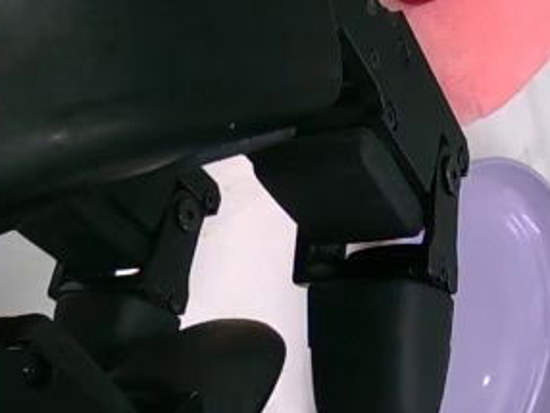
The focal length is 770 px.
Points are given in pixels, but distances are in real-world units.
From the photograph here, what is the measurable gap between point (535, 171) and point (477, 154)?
6.1 centimetres

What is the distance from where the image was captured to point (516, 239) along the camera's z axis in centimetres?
43.4

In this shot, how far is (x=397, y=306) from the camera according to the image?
0.410 feet

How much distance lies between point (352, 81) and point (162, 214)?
3.9 centimetres

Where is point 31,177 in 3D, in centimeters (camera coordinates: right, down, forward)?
(-2.0, -0.2, 6.6)

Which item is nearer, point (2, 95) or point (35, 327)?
point (2, 95)

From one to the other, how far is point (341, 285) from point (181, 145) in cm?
6.2

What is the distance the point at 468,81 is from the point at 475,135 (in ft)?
0.487

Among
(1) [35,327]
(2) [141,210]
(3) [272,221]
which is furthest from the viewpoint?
(3) [272,221]

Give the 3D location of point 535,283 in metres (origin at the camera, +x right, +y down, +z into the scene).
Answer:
(0.157, 0.046, 0.446)

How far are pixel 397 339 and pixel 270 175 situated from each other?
0.034m

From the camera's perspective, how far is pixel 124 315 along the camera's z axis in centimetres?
12.4

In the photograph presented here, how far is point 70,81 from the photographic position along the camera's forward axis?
0.220 ft

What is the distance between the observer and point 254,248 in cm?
31.5

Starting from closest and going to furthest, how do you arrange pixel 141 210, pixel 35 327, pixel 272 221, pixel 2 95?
pixel 2 95
pixel 35 327
pixel 141 210
pixel 272 221

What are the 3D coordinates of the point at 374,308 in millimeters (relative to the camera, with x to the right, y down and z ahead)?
(17, 17, 126)

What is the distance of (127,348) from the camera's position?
0.122 metres

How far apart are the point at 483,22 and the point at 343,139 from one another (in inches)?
6.16

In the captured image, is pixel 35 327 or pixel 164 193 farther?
pixel 164 193

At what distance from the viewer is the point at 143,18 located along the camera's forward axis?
0.072 meters

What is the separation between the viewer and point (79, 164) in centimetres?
6.8

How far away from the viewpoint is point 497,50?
0.867 feet
